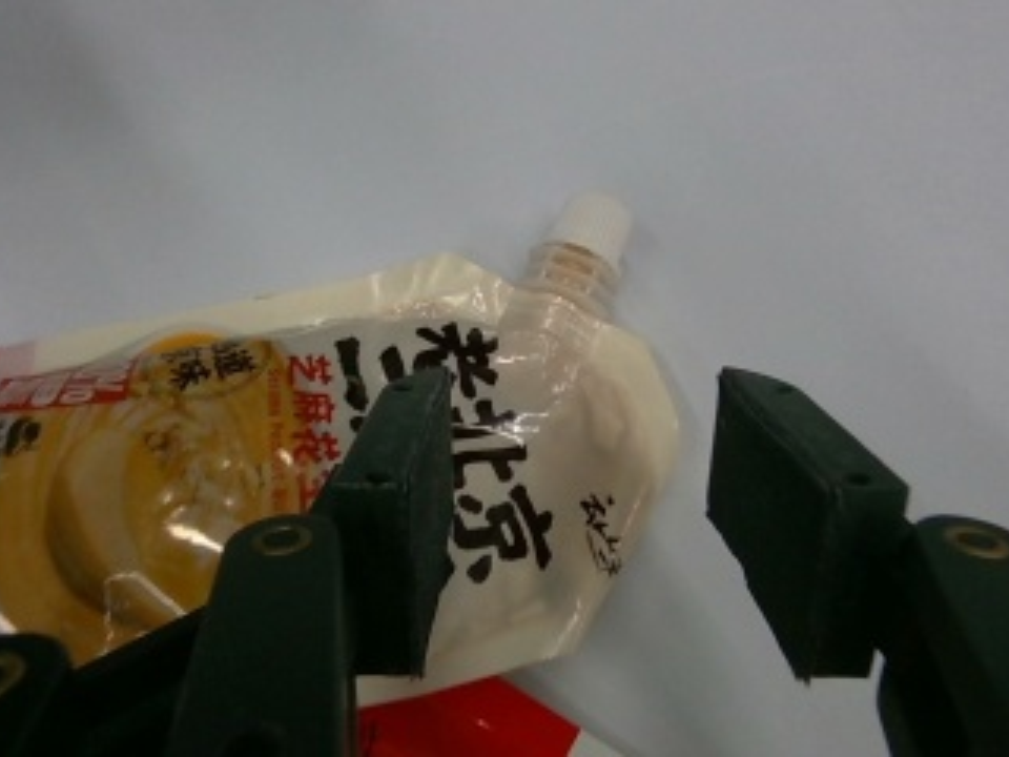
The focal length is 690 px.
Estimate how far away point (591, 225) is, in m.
0.156
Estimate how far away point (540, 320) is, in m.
0.145
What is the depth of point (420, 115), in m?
0.185
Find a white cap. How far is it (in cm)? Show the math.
Pixel: (594, 225)
Endpoints: (563, 212), (627, 239)
Size in the image = √((627 − 563)² + (239 − 212)²) = 69 px
Physical size ≈ 1.6 cm
Distance = focal length × physical size ÷ size in the image = 690 × 1.6 ÷ 69 = 16.0 cm
